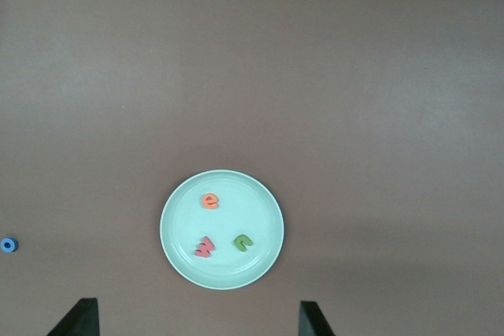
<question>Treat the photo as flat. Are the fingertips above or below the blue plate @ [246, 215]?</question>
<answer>Below</answer>
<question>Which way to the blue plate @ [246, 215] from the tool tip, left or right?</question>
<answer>Right</answer>
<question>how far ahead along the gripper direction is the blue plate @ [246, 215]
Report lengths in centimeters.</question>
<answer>39.6 centimeters</answer>
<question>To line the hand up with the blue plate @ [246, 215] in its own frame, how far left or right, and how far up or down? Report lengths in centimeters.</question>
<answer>Right 5.1 centimeters and down 3.8 centimeters</answer>
